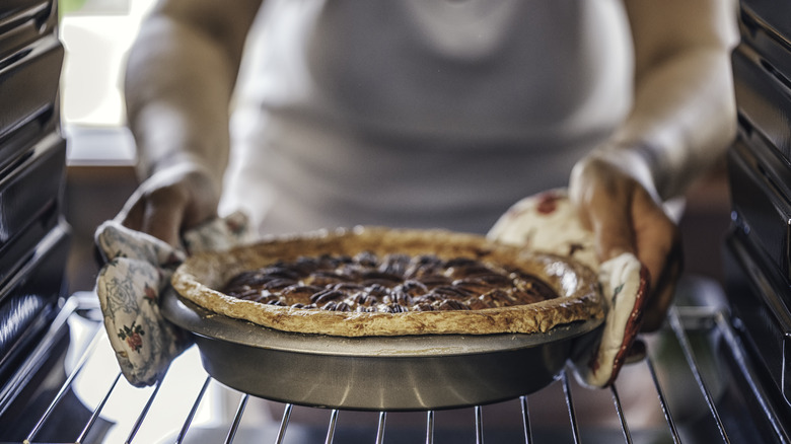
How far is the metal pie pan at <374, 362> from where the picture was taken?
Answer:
Roughly 654 mm.
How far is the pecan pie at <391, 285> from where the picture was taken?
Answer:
Roughly 778 mm.
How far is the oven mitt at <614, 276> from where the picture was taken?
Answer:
Roughly 740 mm.
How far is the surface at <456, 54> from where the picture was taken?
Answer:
Roughly 1062 mm.
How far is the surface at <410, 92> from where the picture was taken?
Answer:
Roughly 1073 mm.
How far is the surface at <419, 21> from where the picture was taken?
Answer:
Roughly 1056 mm.
